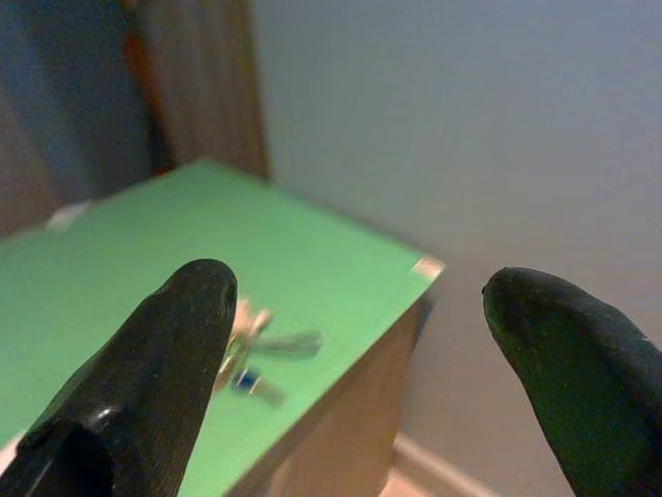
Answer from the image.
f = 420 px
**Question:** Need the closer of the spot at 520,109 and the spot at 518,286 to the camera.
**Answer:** That would be the spot at 518,286.

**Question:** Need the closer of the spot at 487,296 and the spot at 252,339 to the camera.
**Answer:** That would be the spot at 487,296.

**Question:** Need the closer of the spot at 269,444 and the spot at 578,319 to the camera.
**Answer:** That would be the spot at 578,319.

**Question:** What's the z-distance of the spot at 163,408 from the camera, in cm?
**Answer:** It's about 6.5cm away.

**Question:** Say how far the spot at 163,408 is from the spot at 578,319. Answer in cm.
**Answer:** 7.0cm

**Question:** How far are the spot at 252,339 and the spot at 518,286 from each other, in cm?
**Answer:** About 31.9cm, straight-line.

